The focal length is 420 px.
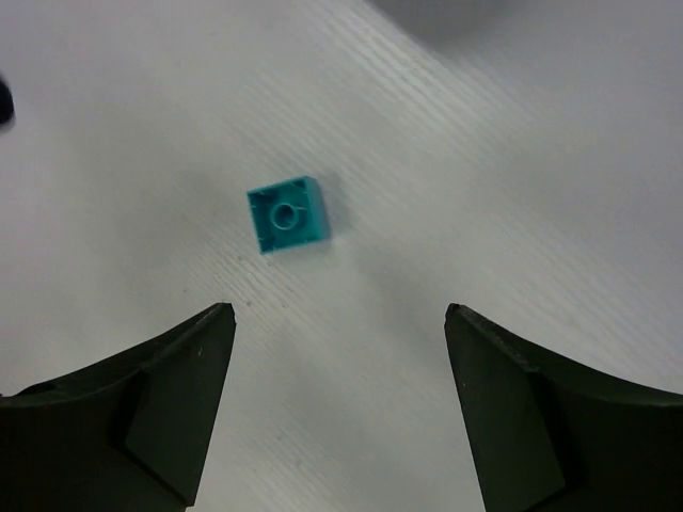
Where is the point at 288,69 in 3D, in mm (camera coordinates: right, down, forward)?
(-25, -94, 213)

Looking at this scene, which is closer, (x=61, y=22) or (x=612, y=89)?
(x=612, y=89)

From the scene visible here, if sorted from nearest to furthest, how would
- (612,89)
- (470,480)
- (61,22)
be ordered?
1. (612,89)
2. (470,480)
3. (61,22)

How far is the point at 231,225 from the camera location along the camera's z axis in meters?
0.227

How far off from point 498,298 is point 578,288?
36mm

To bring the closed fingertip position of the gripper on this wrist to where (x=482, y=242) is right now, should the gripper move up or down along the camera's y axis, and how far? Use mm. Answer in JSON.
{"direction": "up", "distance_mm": 26}

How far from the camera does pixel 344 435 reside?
0.224 meters

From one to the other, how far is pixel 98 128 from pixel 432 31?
0.190m

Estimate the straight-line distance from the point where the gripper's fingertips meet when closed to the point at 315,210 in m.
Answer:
0.069

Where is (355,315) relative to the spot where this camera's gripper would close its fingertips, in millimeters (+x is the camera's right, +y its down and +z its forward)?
(9, 11, 68)

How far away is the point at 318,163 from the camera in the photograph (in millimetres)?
214

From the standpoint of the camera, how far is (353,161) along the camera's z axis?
210mm

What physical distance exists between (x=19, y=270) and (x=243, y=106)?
18.0 cm

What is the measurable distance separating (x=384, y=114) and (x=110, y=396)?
0.569 feet

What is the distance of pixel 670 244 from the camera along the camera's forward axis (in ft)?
0.601

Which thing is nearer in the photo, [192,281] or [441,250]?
[441,250]

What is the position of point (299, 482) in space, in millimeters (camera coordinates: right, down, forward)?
(-21, 127, 233)

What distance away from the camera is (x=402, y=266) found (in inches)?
8.24

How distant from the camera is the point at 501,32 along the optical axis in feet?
0.624

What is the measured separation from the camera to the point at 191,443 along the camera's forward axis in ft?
0.357

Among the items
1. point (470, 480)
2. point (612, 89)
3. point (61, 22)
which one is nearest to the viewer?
point (612, 89)

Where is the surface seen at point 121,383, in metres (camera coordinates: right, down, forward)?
(-0.041, 0.024, 0.078)

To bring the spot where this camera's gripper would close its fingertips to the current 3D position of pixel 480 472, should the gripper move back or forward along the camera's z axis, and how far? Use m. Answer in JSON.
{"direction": "back", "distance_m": 0.037}

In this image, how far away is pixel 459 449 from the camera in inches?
8.33

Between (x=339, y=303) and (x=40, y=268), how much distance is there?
0.191 metres

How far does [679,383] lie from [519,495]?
0.153 metres

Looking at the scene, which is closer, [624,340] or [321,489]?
[624,340]
